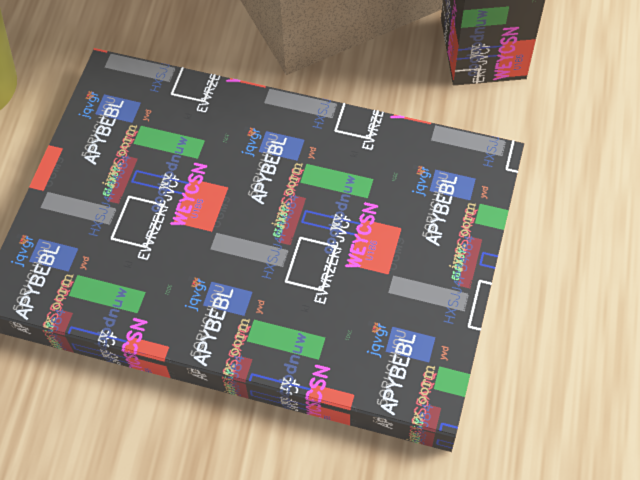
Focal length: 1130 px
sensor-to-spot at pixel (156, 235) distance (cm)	52.6
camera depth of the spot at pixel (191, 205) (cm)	53.3
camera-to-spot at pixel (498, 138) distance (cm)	54.7
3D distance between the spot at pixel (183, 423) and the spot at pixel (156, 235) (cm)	8.8
